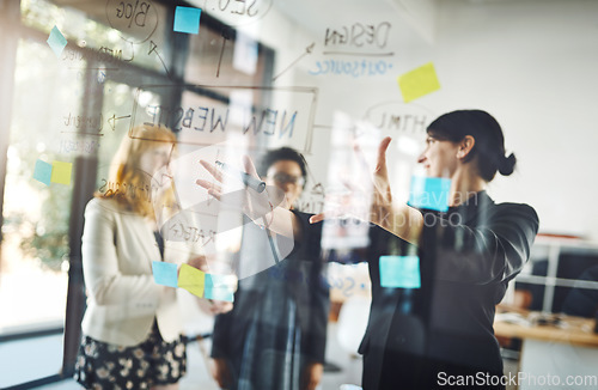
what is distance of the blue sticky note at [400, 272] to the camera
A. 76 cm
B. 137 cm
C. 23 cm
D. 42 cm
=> B
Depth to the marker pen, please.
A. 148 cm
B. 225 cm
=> A
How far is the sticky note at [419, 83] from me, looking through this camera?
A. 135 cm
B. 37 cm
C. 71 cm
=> A
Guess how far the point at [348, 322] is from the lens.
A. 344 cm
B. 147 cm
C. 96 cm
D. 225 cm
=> B
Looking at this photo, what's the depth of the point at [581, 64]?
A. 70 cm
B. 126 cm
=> B
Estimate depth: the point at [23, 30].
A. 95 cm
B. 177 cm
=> B
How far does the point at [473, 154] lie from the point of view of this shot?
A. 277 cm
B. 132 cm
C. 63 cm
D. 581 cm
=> B
